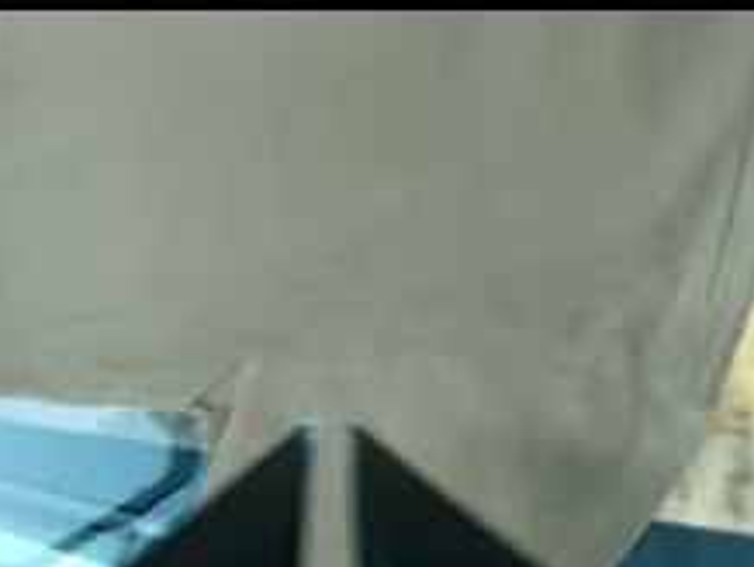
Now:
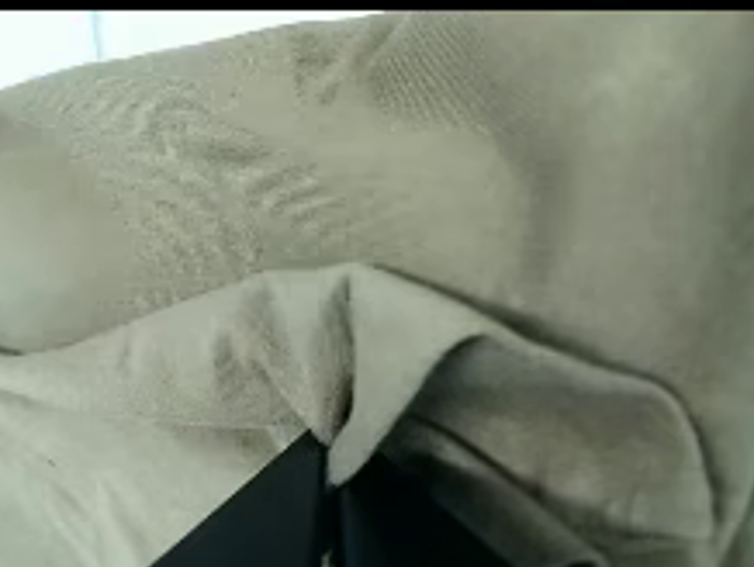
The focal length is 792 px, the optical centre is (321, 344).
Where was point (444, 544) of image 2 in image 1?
on the gripper
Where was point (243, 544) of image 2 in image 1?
on the gripper
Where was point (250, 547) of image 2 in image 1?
on the gripper
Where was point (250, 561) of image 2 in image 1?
on the gripper
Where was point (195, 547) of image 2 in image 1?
on the gripper
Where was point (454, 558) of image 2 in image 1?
on the gripper
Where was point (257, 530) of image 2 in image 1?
on the gripper
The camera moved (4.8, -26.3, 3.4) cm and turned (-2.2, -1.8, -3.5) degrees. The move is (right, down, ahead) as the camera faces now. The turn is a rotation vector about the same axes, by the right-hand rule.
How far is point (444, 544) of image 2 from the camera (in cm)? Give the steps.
In image 1: it moves with the camera, so can't triangulate
Depth by eye ≈ 13.6 cm
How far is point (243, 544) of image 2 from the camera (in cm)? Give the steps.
In image 1: it moves with the camera, so can't triangulate
Depth by eye ≈ 13.3 cm
